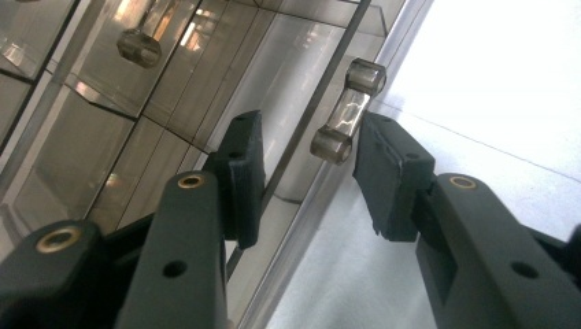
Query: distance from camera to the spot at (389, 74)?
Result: Approx. 111 mm
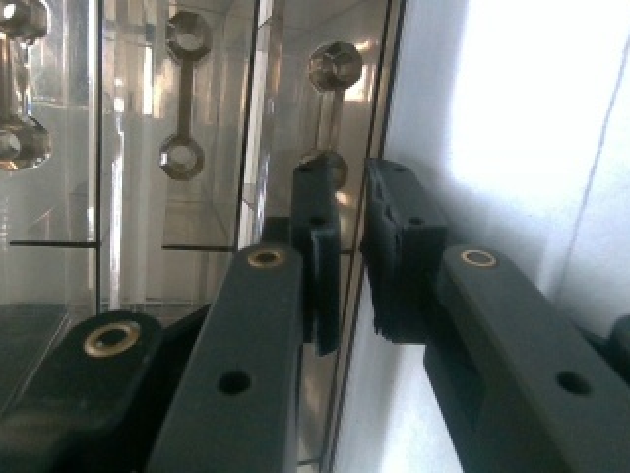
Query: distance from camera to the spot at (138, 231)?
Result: Approx. 100 mm
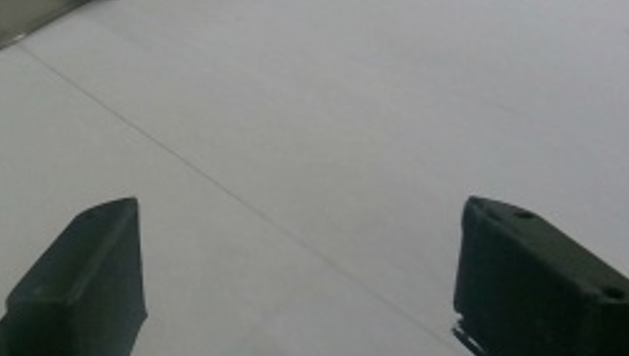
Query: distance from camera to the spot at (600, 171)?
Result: Approx. 211 mm
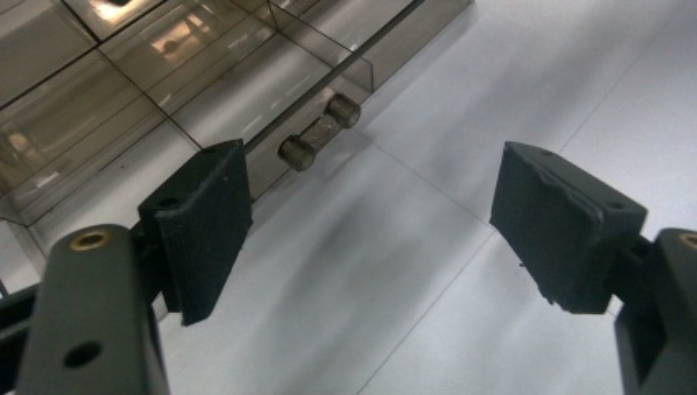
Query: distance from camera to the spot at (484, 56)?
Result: Approx. 158 mm
